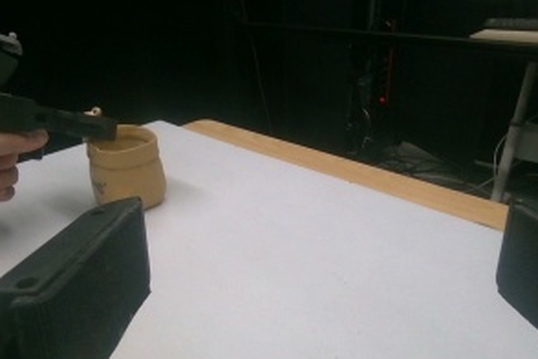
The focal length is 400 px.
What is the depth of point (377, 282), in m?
0.34
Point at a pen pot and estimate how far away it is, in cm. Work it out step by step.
Location: (125, 165)
Opposite edges: (89, 175), (159, 161)
Size in the image = sqrt((159 - 89)**2 + (175 - 161)**2) = 71 px
Physical size ~ 7.2 cm
Depth = focal length * physical size / size in the image = 400 * 7.2 / 71 = 40.6 cm
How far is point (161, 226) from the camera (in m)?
0.42
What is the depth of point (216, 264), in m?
0.36
